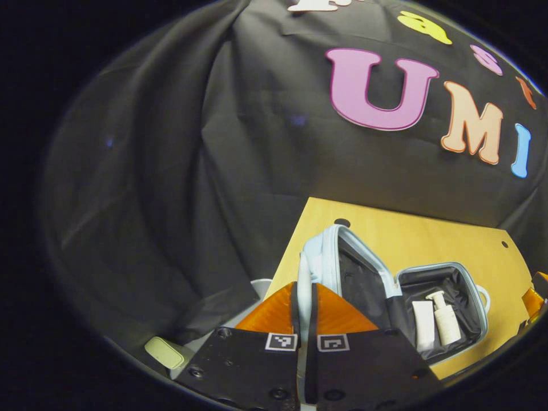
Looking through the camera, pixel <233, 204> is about 0.756 meters away.
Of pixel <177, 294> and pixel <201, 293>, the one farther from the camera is pixel <201, 293>.
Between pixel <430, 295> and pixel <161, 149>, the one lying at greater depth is pixel <161, 149>.
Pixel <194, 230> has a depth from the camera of 0.680 meters.
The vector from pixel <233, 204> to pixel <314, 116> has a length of 0.493 meters.
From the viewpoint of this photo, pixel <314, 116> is 0.490 meters away.
